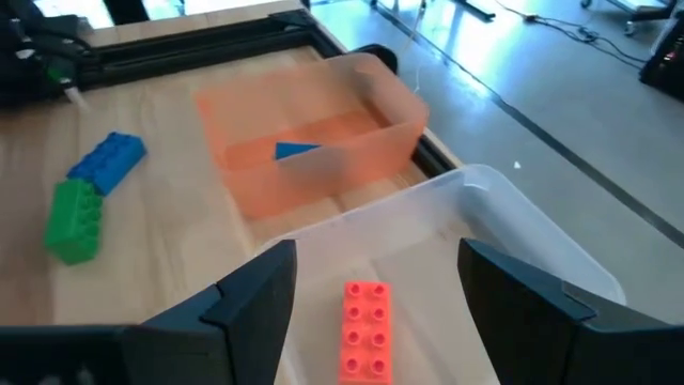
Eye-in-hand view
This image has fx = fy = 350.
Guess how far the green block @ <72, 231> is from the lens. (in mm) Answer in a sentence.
The distance from the camera to the green block @ <72, 231> is 252 mm.
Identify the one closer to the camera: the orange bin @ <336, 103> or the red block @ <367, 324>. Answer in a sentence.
Depth-wise, of the orange bin @ <336, 103> and the red block @ <367, 324>, the nearer is the red block.
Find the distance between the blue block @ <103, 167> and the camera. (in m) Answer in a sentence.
In camera coordinates, the blue block @ <103, 167> has a depth of 0.312 m.
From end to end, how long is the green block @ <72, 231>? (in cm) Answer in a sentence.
The object referred to as the green block @ <72, 231> is roughly 7.0 cm long.
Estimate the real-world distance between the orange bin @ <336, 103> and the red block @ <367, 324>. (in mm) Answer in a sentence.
The segment joining the orange bin @ <336, 103> and the red block @ <367, 324> has a length of 258 mm.
